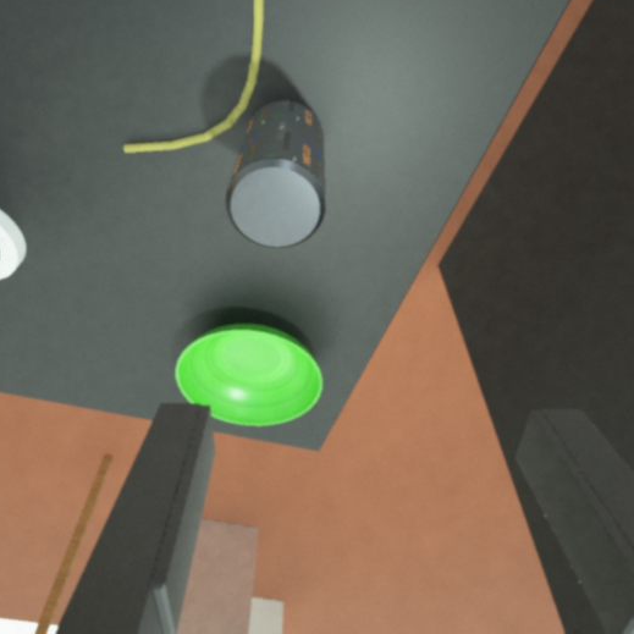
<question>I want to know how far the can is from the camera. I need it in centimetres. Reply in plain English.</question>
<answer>I'd estimate 28.2 centimeters.</answer>
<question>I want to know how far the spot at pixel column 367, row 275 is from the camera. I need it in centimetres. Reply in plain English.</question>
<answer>I'd estimate 48.0 centimeters.</answer>
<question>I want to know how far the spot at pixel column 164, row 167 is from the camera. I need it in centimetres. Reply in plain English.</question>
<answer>I'd estimate 41.2 centimeters.</answer>
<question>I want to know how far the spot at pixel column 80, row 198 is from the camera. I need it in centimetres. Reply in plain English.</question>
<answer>I'd estimate 43.6 centimeters.</answer>
